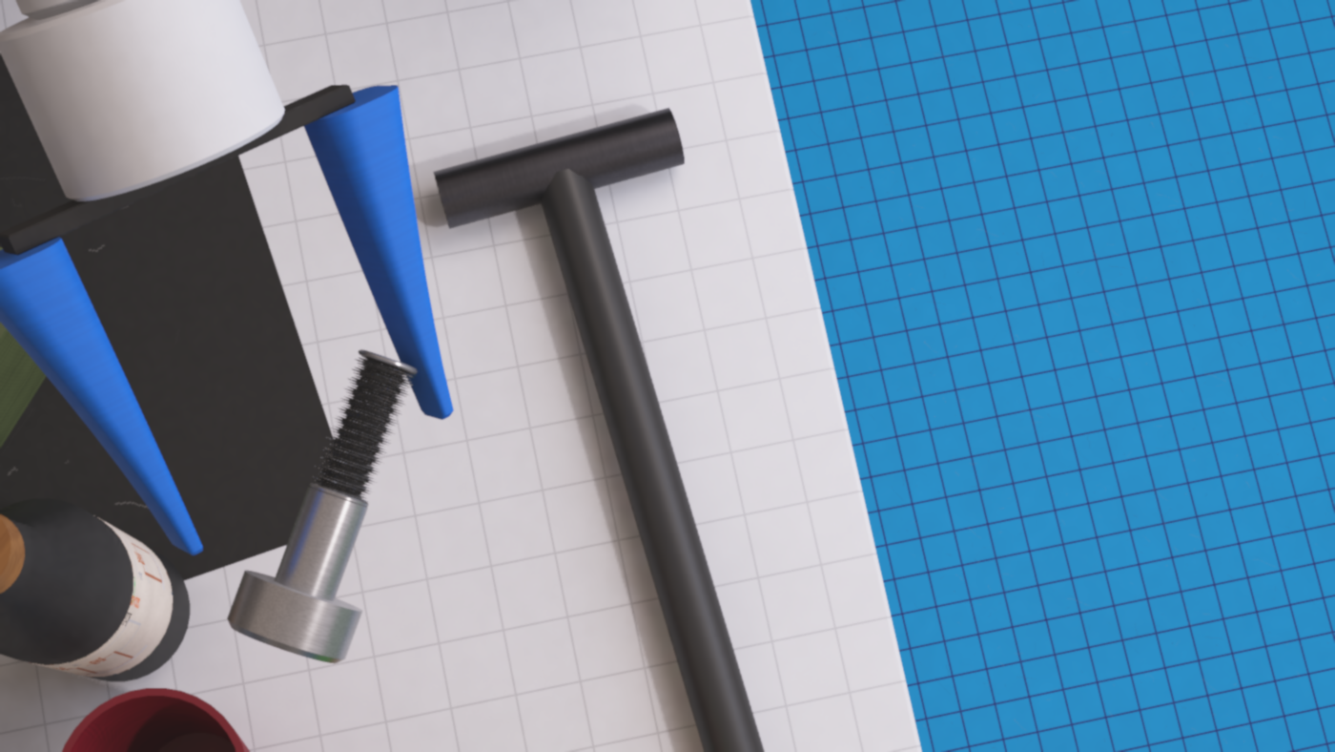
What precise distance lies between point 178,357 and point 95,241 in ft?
0.216

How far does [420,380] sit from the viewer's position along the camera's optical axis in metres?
0.641

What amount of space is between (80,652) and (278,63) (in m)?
0.309

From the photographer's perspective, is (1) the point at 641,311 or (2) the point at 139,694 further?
(1) the point at 641,311

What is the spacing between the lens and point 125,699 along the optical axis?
78.8 centimetres

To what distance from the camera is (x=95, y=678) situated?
859 millimetres

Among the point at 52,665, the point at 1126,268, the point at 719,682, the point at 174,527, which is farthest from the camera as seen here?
the point at 1126,268

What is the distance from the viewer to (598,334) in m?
0.901

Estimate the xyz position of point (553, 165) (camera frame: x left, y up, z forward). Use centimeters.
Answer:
(5.1, 9.3, 91.4)

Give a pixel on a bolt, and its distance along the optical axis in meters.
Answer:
[325, 530], 0.622 meters

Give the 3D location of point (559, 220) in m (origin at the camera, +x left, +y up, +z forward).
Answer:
(0.048, 0.069, 0.912)

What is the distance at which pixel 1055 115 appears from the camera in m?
1.863

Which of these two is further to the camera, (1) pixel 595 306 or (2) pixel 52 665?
(1) pixel 595 306

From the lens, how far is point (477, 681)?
2.929ft

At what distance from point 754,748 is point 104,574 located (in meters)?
0.283

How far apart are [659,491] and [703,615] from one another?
5.6 cm

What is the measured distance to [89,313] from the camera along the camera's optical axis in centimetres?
57.2

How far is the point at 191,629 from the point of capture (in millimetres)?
892
